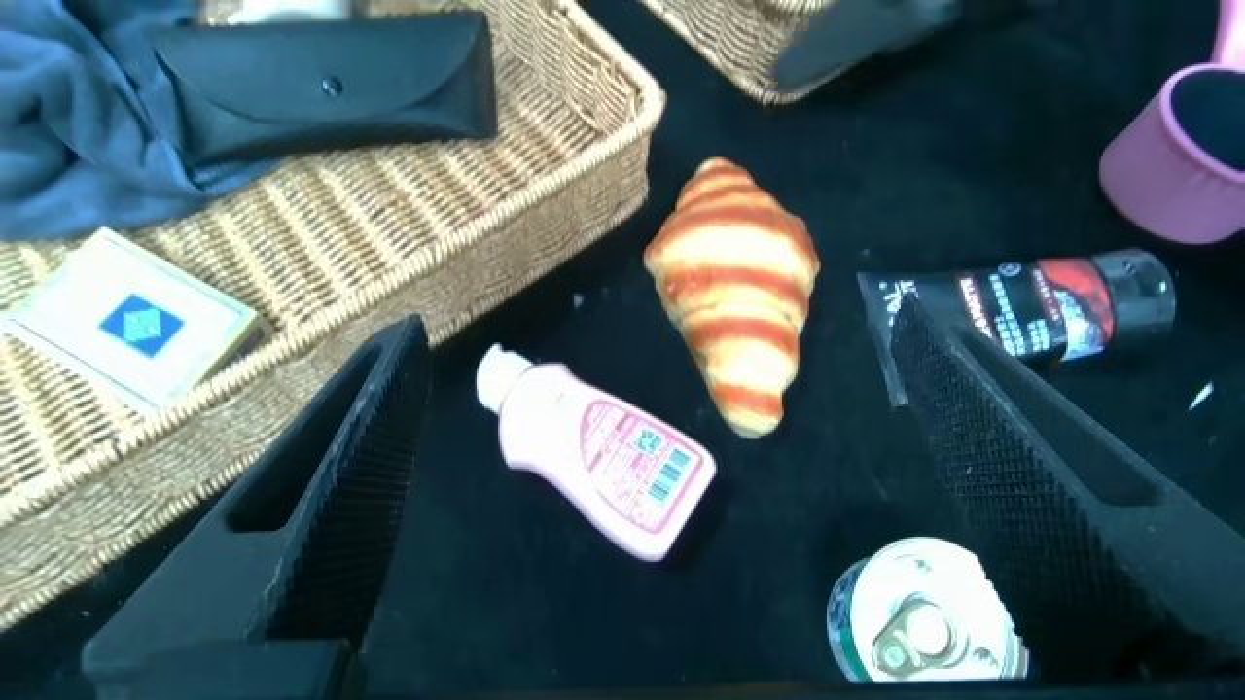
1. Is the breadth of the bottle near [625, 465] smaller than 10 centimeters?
Yep
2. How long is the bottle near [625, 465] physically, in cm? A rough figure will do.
I'd say 11 centimeters.
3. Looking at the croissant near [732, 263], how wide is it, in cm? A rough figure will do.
8 centimeters
